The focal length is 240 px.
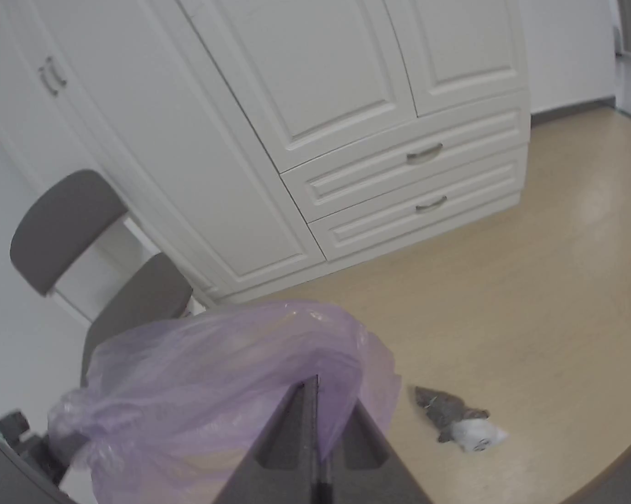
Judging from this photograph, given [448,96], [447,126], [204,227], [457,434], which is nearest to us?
[457,434]

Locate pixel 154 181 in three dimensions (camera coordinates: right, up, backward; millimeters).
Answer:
(-461, 205, -587)

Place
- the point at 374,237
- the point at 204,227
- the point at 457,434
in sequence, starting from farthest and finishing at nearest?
1. the point at 374,237
2. the point at 204,227
3. the point at 457,434

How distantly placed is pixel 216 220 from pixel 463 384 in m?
0.824

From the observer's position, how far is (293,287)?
3.129 ft

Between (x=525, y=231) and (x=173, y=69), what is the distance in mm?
1150

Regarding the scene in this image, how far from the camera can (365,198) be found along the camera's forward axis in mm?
693

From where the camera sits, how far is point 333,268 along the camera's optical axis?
0.903 metres

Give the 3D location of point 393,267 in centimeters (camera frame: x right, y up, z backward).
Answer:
(28.0, -5.3, -82.2)

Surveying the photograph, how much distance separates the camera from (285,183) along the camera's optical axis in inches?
25.26

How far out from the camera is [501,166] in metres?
0.637

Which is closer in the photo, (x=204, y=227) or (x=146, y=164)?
(x=146, y=164)

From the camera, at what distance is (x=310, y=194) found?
0.673 metres

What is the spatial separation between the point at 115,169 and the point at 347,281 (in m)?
0.841

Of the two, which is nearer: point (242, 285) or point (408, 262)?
point (408, 262)

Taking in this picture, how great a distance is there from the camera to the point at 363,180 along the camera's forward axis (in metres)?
0.654

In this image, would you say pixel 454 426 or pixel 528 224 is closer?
pixel 454 426

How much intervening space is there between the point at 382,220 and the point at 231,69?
1.967 ft

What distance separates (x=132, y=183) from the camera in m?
0.578

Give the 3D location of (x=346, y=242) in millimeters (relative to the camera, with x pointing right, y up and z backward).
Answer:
(105, 31, -806)

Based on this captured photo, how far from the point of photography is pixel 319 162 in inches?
23.95

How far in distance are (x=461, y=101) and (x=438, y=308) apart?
0.584 meters

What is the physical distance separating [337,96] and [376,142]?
15.7cm
